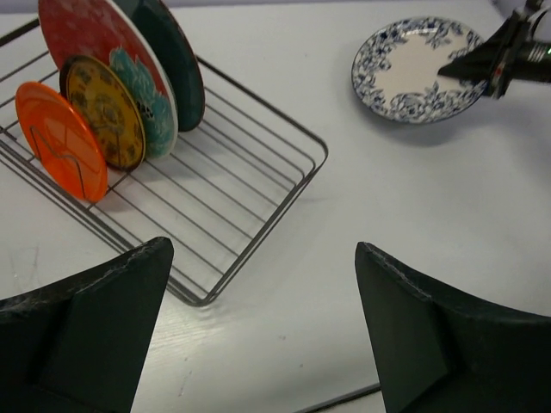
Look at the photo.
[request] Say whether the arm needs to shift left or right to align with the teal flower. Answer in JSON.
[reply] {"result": "left"}
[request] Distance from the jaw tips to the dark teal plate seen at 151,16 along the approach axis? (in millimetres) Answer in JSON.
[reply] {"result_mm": 294}
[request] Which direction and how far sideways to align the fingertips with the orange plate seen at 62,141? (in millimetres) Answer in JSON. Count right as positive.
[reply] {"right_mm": -245}
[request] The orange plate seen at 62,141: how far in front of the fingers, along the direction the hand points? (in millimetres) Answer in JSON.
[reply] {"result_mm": 226}
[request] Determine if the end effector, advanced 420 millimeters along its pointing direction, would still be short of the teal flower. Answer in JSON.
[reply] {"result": false}
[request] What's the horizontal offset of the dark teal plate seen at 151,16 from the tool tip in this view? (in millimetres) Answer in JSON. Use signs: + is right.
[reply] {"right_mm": -126}
